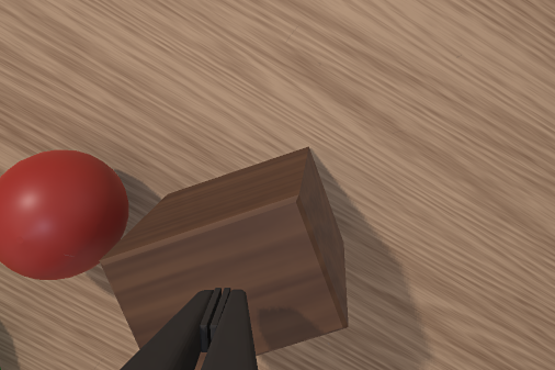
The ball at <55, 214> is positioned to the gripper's left.
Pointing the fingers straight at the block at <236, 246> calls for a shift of 0.1 centimeters to the right and 0.6 centimeters up.
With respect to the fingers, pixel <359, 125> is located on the right.
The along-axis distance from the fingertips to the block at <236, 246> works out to 1.6 centimeters.
